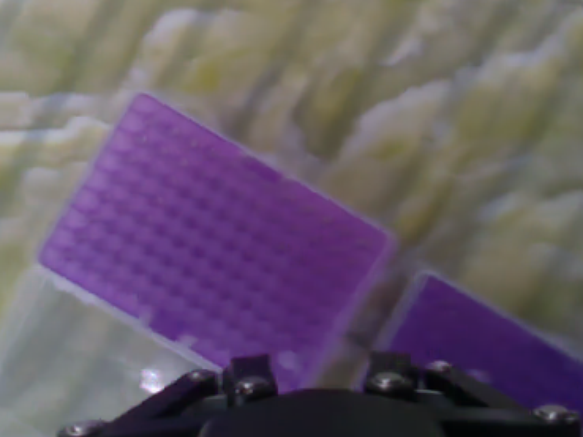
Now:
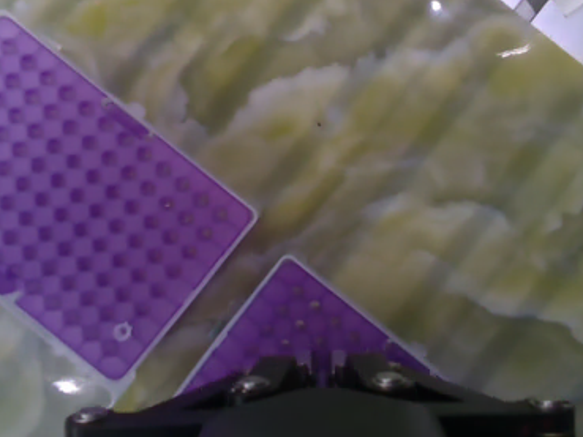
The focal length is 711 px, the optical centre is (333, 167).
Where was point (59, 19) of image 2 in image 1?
[175, 81]
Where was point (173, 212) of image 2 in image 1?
[314, 246]
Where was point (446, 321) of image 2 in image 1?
[570, 303]
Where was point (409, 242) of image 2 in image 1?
[526, 235]
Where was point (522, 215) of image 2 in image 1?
out of view
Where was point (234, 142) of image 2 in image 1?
[349, 167]
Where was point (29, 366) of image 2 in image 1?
hidden
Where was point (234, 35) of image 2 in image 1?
[334, 67]
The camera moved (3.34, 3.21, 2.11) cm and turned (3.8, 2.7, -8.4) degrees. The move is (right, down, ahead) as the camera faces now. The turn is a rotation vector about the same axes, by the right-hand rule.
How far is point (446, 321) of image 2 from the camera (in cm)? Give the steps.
Match in image 1: (570, 303)
Lens distortion: small
With the camera's turn undone = (570, 303) rotated by (-3.8, -2.7, 8.4) degrees = (511, 381)
Shift in x = 511 - 446 = 65 px
Pixels from centre = 511 - 333 = 178 px
Depth = (focal length * move right - pixels from centre * move ahead) / shift = (711 * 3.34 - 178 * 2.11) / 65 = (2374.74 - 375.58) / 65 = 1999.16 / 65 = 30.8 cm
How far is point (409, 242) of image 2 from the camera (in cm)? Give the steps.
Match in image 1: (526, 235)
Lens distortion: small
With the camera's turn undone = (526, 235) rotated by (-3.8, -2.7, 8.4) degrees = (477, 307)
Shift in x = 477 - 409 = 68 px
Pixels from centre = 477 - 333 = 144 px
Depth = (focal length * move right - pixels from centre * move ahead) / shift = (711 * 3.34 - 144 * 2.11) / 68 = (2374.74 - 303.84) / 68 = 2070.9 / 68 = 30.5 cm
